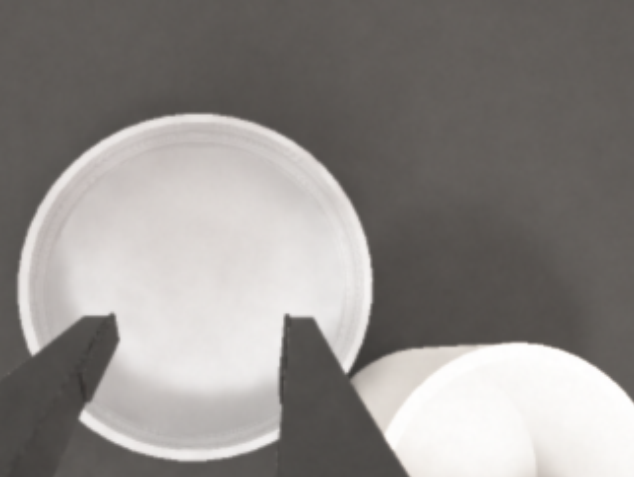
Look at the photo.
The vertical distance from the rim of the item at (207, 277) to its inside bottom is 1.7 centimeters.
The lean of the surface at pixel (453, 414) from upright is 90°.
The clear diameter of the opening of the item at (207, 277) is 9.1 centimeters.
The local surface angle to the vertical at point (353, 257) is 6°.
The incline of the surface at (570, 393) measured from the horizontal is 89°.
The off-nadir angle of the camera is 17°.
